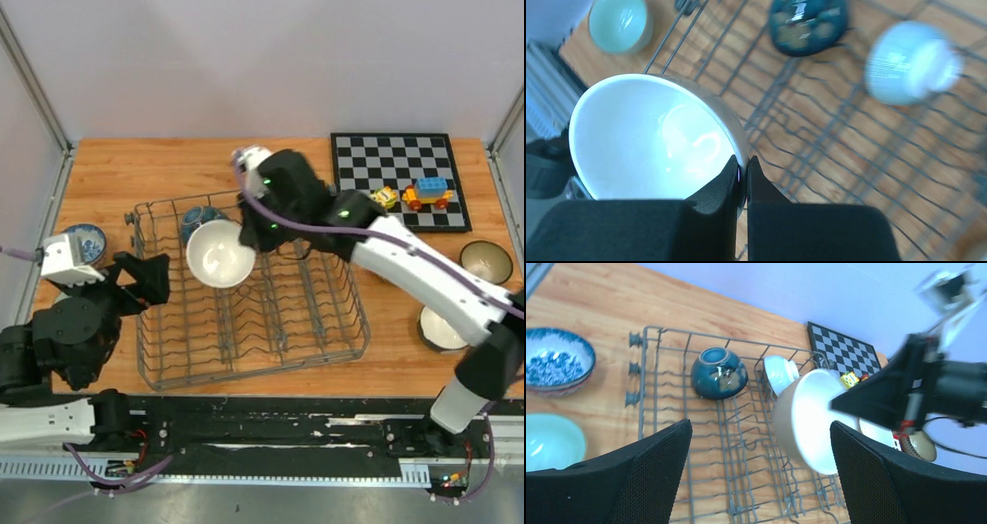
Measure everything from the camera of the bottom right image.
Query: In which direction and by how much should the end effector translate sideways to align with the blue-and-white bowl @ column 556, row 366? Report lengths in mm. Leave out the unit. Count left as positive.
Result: +356
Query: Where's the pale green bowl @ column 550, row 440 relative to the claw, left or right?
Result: left
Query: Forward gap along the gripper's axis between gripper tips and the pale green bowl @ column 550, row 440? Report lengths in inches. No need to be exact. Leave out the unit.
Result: 3
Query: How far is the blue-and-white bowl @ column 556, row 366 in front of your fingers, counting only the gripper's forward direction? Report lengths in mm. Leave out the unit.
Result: 207
